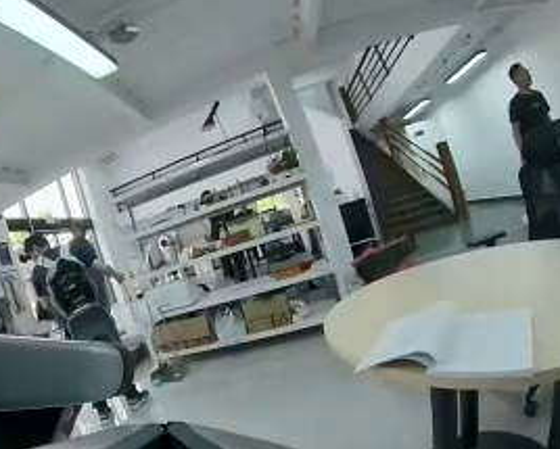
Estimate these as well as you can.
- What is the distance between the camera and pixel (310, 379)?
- 2.15 m
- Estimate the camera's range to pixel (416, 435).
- 1.32 m
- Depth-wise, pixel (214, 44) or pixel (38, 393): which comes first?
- pixel (38, 393)
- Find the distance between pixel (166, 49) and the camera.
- 2.63 m
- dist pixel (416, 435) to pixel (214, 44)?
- 3.35 m
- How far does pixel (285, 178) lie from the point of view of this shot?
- 3.09 m
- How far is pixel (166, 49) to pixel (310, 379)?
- 3.01 m
